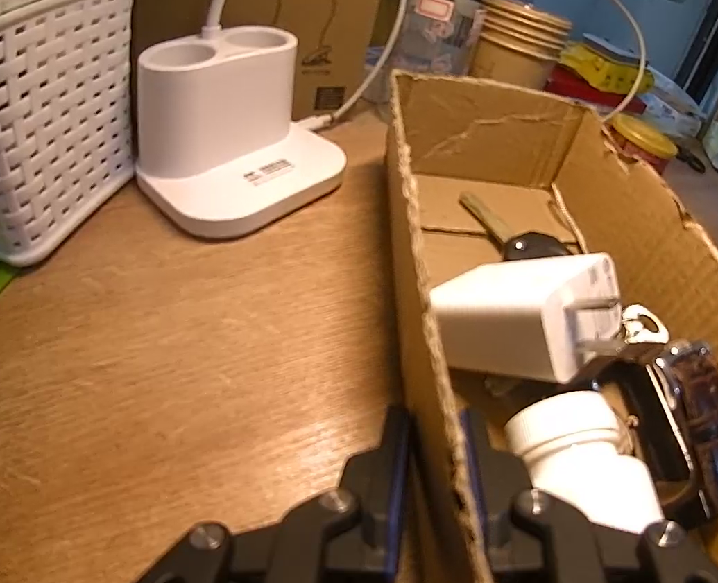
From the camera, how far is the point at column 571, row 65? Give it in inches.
15.8
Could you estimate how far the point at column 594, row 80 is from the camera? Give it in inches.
15.2
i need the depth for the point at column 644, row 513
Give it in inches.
3.0
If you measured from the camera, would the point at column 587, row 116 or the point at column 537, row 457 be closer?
point at column 537, row 457
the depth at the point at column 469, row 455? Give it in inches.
3.5
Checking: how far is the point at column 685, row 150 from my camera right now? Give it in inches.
16.6
